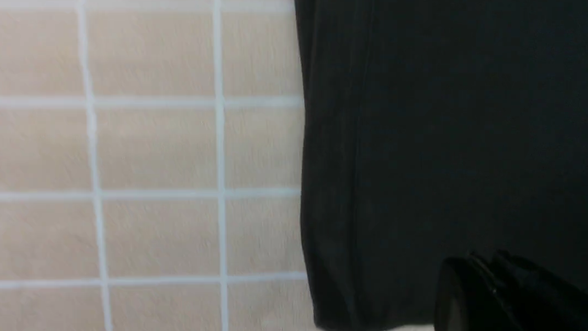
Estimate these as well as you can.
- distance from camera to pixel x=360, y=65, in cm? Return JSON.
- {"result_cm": 19.3}
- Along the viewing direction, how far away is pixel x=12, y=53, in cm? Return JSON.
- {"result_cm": 18.6}
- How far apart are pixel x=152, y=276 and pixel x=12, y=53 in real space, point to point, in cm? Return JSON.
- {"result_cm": 10.1}
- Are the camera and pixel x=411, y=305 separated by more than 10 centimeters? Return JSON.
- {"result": true}
